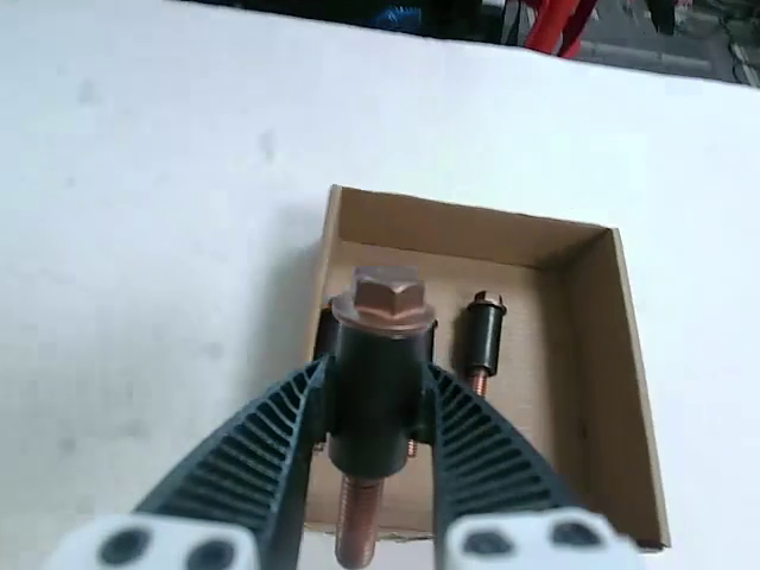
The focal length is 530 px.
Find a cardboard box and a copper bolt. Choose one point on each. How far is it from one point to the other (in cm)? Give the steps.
Cardboard box: pixel (568, 385), depth ≈ 27.4 cm
Copper bolt: pixel (360, 493), depth ≈ 13.2 cm
Gap across the image ≈ 9.8 cm
Depth gap = 27.4 − 13.2 = 14.2 cm
Total distance = √(gap across the image² + depth gap²) = √(9.8² + 14.2²) = 17.3 cm
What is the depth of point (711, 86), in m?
0.419
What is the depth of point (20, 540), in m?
0.213
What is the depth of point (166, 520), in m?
0.077
